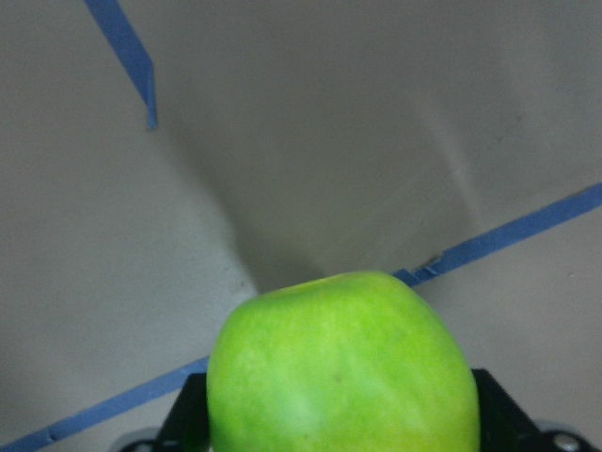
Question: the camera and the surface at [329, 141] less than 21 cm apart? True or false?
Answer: True.

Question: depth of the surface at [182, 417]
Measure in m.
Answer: 0.119 m.

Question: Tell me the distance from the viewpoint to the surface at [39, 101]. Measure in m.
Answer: 0.156 m.

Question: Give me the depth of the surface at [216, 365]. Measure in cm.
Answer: 15.4 cm.

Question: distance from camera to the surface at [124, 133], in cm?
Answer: 16.0 cm.

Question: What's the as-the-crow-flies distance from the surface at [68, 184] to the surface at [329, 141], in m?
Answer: 0.101 m.

